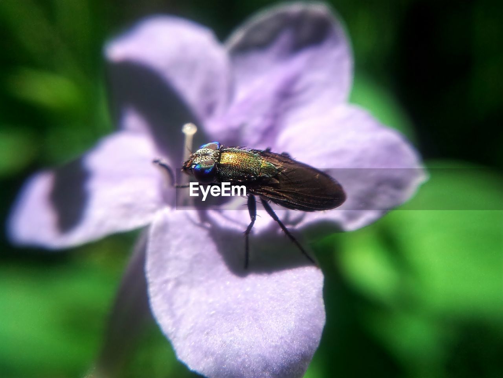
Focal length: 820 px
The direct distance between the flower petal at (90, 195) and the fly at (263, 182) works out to 0.4 inches.
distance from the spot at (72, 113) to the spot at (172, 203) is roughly 0.7 inches
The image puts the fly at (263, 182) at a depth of 1.8 inches.
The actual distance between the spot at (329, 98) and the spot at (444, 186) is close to 0.6 inches.
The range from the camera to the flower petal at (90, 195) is 1.8 inches.
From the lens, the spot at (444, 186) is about 2.4 inches away.
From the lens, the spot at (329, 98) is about 1.9 inches away.
